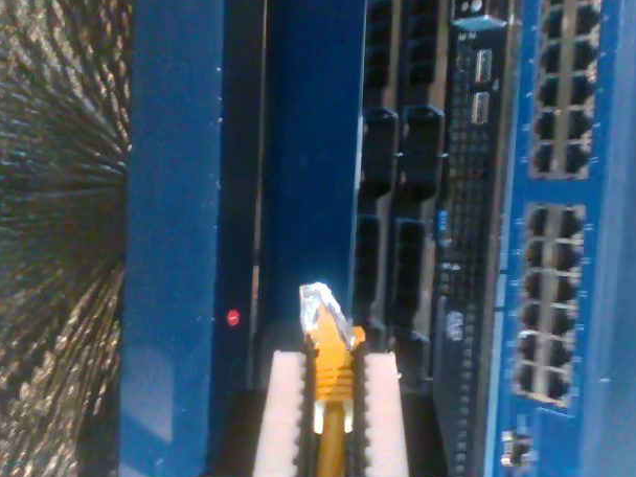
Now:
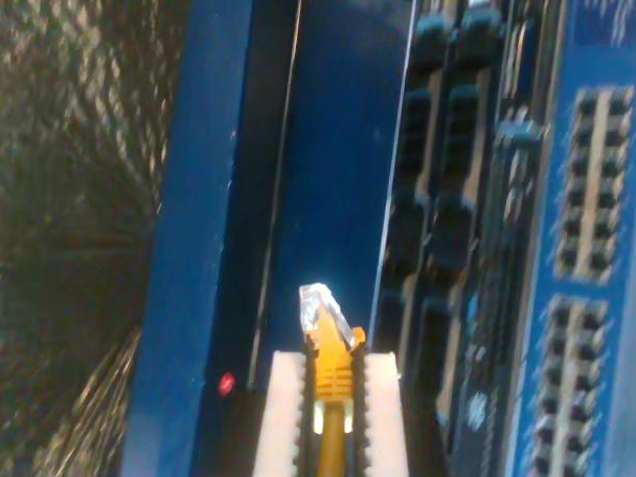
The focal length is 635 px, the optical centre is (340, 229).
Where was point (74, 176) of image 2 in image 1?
[29, 117]
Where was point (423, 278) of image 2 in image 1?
[396, 197]
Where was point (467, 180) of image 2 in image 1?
[432, 88]
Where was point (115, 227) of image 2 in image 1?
[81, 168]
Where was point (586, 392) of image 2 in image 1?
[567, 304]
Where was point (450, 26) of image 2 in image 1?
out of view
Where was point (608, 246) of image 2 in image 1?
[583, 144]
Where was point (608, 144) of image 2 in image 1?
[578, 33]
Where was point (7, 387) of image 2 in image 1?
out of view
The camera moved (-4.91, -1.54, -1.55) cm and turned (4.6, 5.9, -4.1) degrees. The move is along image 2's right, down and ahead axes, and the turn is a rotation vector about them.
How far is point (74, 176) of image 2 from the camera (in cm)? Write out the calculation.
Match in image 1: (29, 117)
Lens distortion: small
Corrected for the turn = (29, 117) rotated by (-4.6, -5.9, 4.1) degrees = (-44, 139)
Parallax in x = -44 - 74 = -118 px
Pixels from centre = -44 - 340 = -384 px
Depth = (focal length * move right - pixels from centre * move ahead) / parallax = (635 * (-4.91) - (-384) * (-1.55)) / (-118) = (-3117.85 - 595.2) / (-118) = -3713.05 / (-118) = 31.5 cm
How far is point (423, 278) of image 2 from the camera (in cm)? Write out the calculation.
Match in image 1: (396, 197)
Lens distortion: small
Corrected for the turn = (396, 197) rotated by (-4.6, -5.9, 4.1) degrees = (331, 250)
Parallax in x = 331 - 423 = -92 px
Pixels from centre = 331 - 340 = -9 px
Depth = (focal length * move right - pixels from centre * move ahead) / parallax = (635 * (-4.91) - (-9) * (-1.55)) / (-92) = (-3117.85 - 13.95) / (-92) = -3131.8 / (-92) = 34.0 cm
